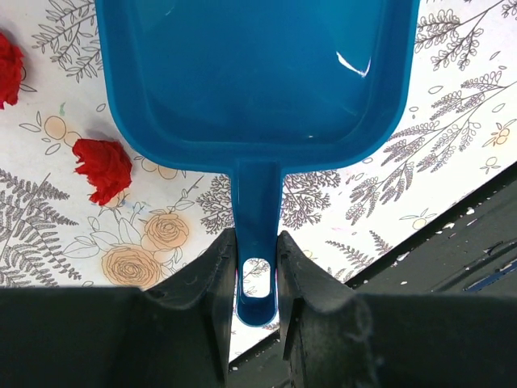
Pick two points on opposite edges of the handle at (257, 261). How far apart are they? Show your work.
Actual size ≈ 7.5 cm
Edge pixels: (257, 161), (257, 326)
Apparent size = 326 - 161 = 165 px
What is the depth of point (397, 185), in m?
0.183
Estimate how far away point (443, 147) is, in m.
0.172
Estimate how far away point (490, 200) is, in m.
0.188
